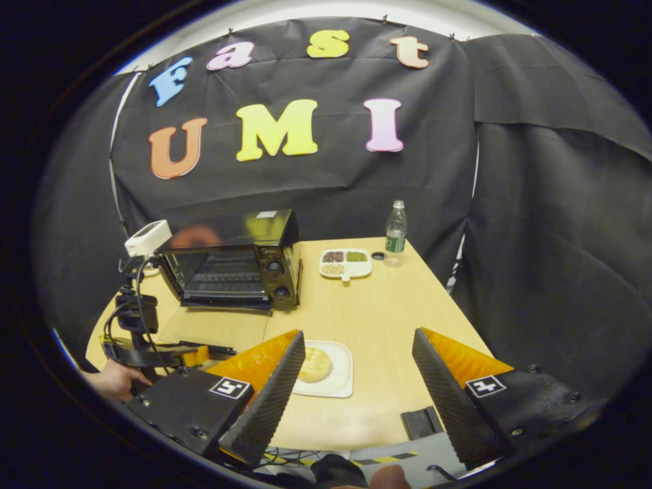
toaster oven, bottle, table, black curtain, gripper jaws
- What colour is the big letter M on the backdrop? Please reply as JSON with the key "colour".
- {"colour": "yellow"}
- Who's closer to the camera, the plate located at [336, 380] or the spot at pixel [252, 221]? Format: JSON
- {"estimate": "plate located at [336, 380]"}
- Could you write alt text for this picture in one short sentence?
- A fisheye view of a gripper reaching over a wooden table, with colourful letters on a black backdrop behind it.
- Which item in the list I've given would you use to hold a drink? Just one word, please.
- Bottle
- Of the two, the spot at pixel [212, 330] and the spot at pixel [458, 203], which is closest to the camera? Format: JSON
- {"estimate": "spot at pixel [212, 330]"}
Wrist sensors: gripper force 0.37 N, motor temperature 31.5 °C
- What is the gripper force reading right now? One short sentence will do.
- The gripper force reads 0.37 N.
